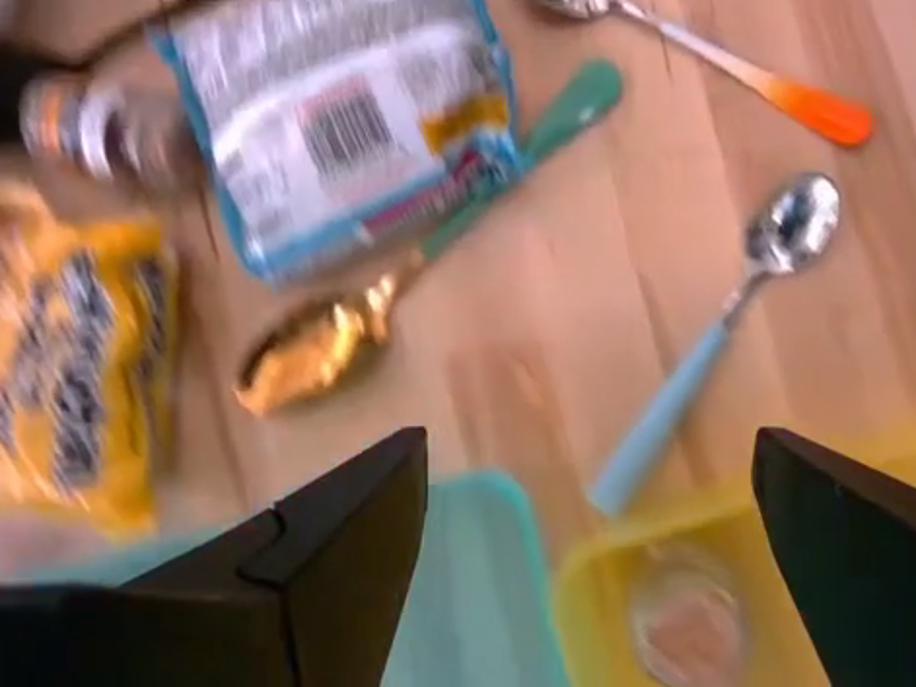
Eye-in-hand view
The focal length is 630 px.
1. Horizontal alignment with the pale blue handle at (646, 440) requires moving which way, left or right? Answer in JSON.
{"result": "right"}
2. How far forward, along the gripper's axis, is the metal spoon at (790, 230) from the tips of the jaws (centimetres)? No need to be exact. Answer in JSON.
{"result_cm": 16}
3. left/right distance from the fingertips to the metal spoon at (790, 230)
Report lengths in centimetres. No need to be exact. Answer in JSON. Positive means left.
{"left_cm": -9}
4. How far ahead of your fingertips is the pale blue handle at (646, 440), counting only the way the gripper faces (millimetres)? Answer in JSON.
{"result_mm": 130}
